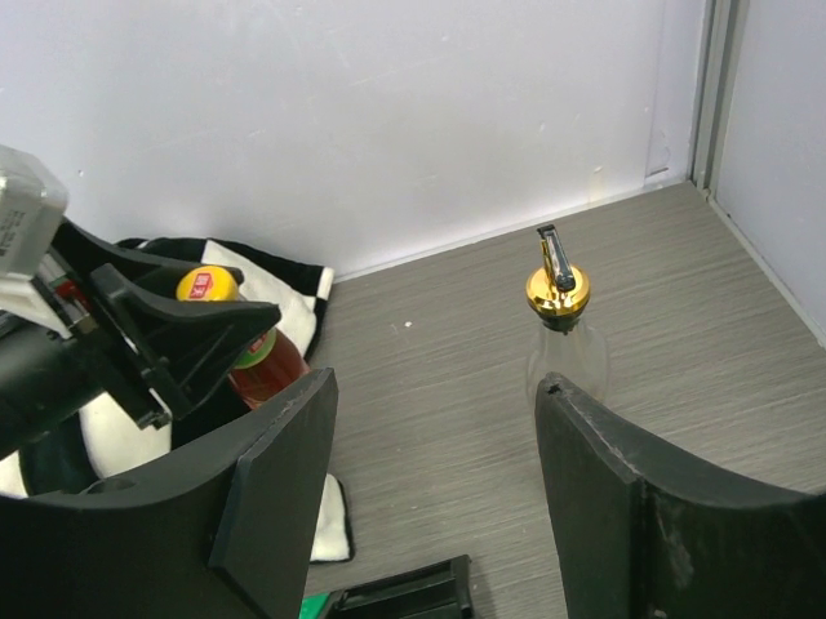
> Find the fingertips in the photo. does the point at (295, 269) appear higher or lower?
Higher.
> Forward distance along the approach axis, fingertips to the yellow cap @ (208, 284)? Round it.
14 cm.
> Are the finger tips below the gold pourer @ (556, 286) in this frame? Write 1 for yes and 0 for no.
1.
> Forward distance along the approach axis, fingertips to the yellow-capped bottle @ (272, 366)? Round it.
13 cm.
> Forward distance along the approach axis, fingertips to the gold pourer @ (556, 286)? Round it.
12 cm.
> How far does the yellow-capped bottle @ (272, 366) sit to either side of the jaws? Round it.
Left: 11 cm.
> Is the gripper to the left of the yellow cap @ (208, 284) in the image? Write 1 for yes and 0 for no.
0
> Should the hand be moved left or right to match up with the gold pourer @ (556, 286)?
Right.
